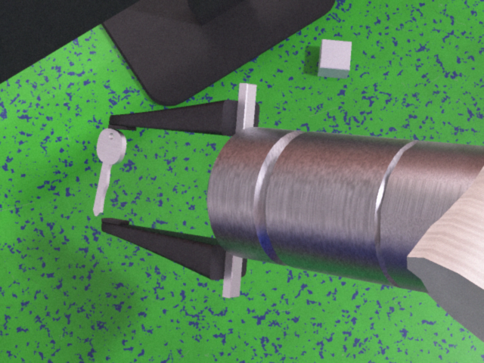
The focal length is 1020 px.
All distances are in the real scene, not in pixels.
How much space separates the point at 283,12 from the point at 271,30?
0.023 metres

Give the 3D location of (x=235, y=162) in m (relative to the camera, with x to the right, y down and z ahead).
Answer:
(-0.003, -0.010, 0.513)

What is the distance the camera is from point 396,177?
455 millimetres

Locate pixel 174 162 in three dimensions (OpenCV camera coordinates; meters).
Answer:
(-0.066, -0.018, 0.996)

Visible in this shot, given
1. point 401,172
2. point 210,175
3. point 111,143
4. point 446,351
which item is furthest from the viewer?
point 446,351

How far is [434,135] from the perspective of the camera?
1.002m

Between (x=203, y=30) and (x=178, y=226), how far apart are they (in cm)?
19.7

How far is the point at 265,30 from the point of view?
1.013m

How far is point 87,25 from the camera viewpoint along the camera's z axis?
36.17 inches

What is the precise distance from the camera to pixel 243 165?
50.9 cm

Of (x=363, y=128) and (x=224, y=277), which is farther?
(x=363, y=128)

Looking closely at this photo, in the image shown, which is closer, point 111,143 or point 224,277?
point 224,277

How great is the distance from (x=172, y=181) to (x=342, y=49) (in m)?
0.209

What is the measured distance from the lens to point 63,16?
2.861ft

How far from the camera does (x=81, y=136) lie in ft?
3.283

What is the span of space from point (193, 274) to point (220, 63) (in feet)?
0.688

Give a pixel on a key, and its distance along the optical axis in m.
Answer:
(110, 156), 0.610 m

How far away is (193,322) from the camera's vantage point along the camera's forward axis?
964 mm
